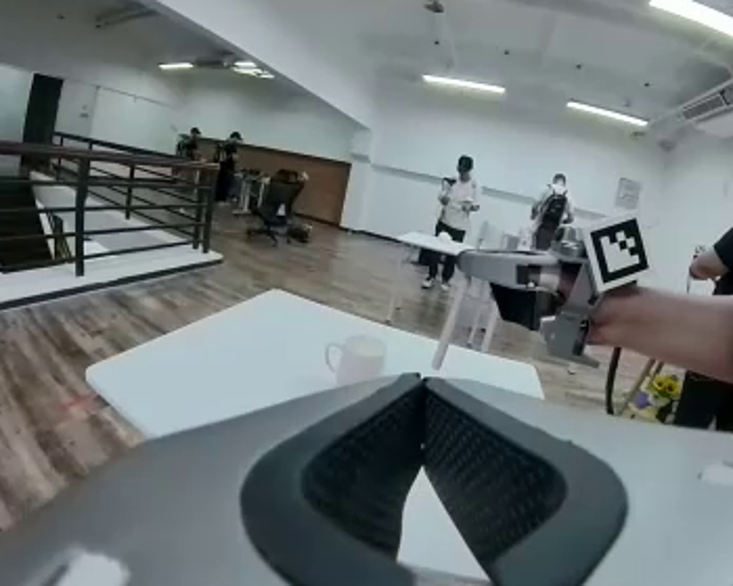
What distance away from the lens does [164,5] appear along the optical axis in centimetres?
153.5

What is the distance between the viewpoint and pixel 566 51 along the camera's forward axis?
8.714 feet

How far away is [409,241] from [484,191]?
326.1cm

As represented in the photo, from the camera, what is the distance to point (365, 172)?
18.224ft

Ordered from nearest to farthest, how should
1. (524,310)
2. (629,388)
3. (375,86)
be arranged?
(524,310), (629,388), (375,86)

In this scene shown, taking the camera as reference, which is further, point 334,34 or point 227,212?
point 227,212

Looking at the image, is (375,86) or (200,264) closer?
(200,264)

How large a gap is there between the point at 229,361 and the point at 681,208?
5.699 m

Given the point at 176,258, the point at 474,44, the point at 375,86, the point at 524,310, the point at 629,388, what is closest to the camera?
the point at 524,310

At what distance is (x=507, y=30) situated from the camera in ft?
8.893

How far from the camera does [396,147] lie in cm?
523.1

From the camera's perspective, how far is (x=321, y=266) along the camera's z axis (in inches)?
146.27

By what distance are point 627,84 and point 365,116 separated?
13.954 feet

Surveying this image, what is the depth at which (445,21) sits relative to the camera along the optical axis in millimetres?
2617

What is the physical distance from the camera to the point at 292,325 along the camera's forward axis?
0.818m

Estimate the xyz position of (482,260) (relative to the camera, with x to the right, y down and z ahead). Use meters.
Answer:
(0.116, -0.030, 0.301)

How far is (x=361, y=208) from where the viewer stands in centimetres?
578.9

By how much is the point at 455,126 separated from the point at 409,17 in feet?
6.892

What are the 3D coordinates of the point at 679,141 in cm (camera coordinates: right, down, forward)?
(498.1, -221.4, 316.0)

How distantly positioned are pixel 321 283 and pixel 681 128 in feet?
18.768

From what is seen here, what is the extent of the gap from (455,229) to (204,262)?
272.1 cm

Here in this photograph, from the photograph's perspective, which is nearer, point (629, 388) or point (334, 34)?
point (629, 388)

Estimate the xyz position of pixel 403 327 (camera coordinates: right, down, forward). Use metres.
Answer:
(0.297, 0.291, 2.638)
